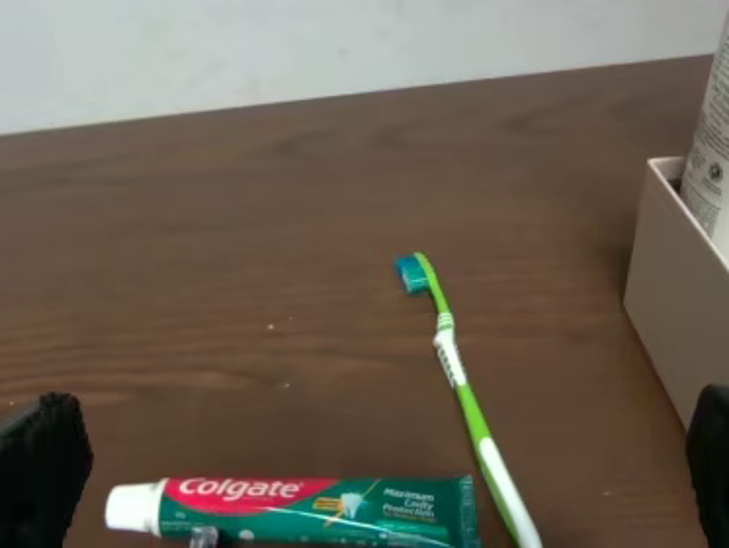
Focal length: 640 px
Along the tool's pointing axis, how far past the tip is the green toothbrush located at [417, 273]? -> Roughly 0.25 metres.
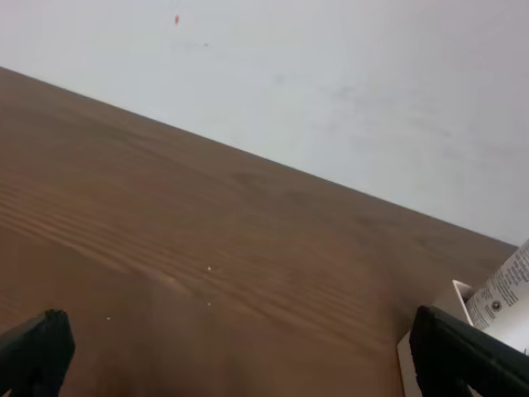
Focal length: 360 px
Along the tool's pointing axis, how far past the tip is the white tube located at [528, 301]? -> Roughly 0.11 metres.
